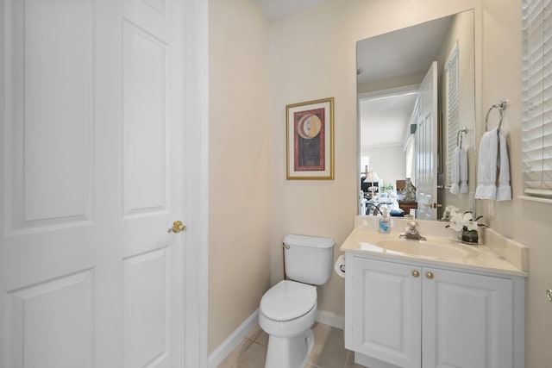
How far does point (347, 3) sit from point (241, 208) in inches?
70.1

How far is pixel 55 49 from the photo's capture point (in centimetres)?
85

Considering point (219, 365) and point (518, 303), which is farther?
point (219, 365)

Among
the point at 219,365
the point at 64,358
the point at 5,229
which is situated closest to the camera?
the point at 5,229

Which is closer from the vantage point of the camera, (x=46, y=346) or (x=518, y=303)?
(x=46, y=346)

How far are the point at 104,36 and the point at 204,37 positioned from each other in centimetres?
54

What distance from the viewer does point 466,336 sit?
3.60 ft

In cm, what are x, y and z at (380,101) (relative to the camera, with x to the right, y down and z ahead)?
(79, -62, 176)

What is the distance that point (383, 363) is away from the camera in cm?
141

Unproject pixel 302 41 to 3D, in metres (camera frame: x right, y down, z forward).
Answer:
(0.22, -1.21, 1.98)

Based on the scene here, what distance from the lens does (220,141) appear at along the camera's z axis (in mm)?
1524

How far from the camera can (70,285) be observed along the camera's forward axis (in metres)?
0.89

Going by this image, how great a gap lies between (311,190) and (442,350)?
4.03 ft

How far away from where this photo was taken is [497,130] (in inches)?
44.7

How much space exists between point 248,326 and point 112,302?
43.2 inches

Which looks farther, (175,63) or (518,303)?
(175,63)

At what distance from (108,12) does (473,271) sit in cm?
200

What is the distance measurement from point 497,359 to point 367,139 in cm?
138

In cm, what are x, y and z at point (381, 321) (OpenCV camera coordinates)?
(58, 75, 127)

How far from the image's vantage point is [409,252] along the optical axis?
4.77 ft

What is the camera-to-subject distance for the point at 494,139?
1143 mm

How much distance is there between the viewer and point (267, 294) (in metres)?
1.58

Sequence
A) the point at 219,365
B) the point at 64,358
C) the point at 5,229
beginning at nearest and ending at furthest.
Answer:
the point at 5,229
the point at 64,358
the point at 219,365
